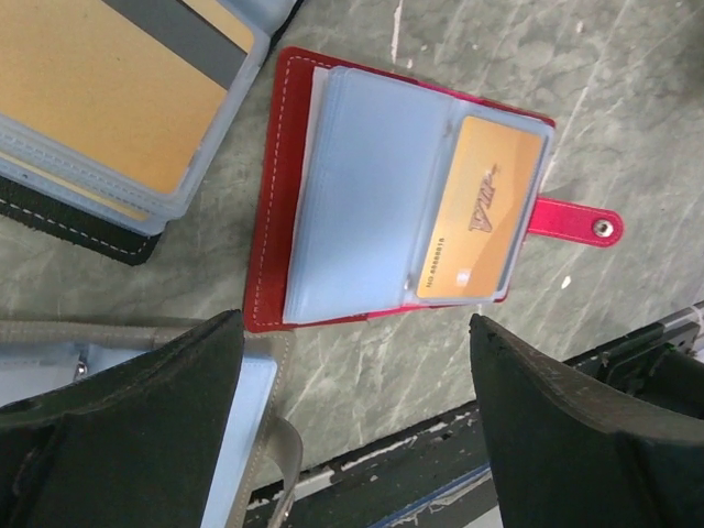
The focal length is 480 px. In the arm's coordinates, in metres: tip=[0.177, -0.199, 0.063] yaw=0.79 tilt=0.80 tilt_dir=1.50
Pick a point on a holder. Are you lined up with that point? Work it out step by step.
Holder: at (279, 198)
Spot straight below the gripper: (295, 281)
Error right in the picture ≈ -0.001 m
Error up in the picture ≈ 0.030 m
Picture right, in the arm's axes = (cos(yaw), sin(yaw)) = (cos(0.79), sin(0.79)) = (0.704, 0.710)
Picture up, in the arm's axes = (-sin(yaw), cos(yaw)) = (-0.710, 0.704)
Move = error right * picture right + error up * picture up = -0.001 * (0.704, 0.710) + 0.030 * (-0.710, 0.704) = (-0.022, 0.020) m
Goal = tip + move = (0.177, -0.199) + (-0.022, 0.020) = (0.155, -0.179) m
Length of the move = sqrt((-0.022)^2 + 0.020^2) = 0.030 m
Lined up (within 0.02 m)? 0.030 >= 0.02, so no
